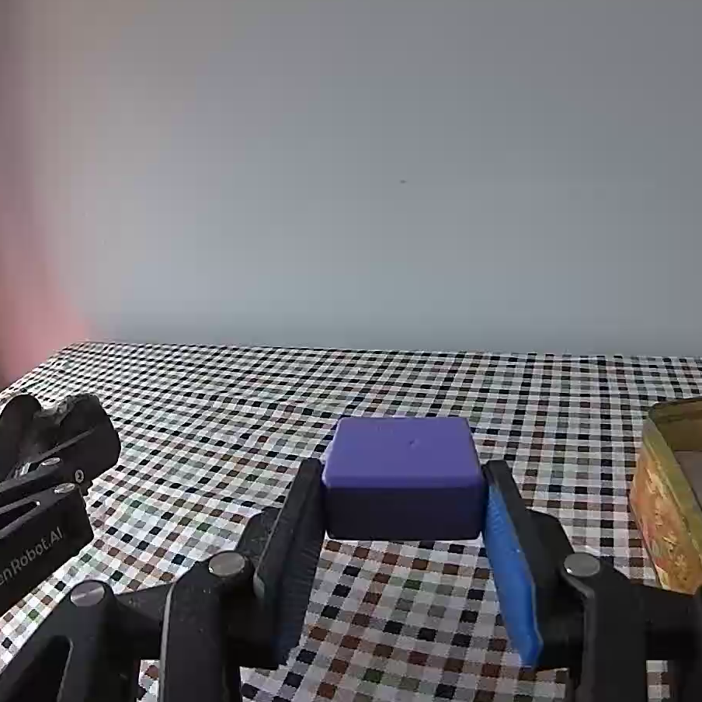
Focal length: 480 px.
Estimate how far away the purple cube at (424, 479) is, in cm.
11.6
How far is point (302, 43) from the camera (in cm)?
32.7
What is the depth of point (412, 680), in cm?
15.2
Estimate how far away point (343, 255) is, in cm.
40.3
